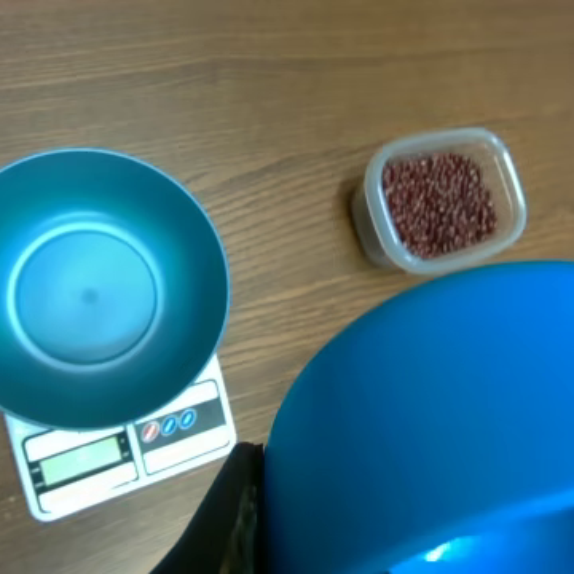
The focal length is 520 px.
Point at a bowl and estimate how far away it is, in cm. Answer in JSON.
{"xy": [80, 287], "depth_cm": 36.2}
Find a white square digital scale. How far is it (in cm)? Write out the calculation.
Location: (80, 467)
Opposite edges: (19, 471), (229, 410)
Span in the image = sqrt((229 - 19)^2 + (471 - 410)^2) = 219 px
Real span: about 15.2 cm
Distance from the camera = focal length * real span / span in the image = 520 * 15.2 / 219 = 36.1 cm
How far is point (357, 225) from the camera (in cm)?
48.3
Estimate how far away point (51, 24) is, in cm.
41.6
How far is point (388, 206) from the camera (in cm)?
45.3
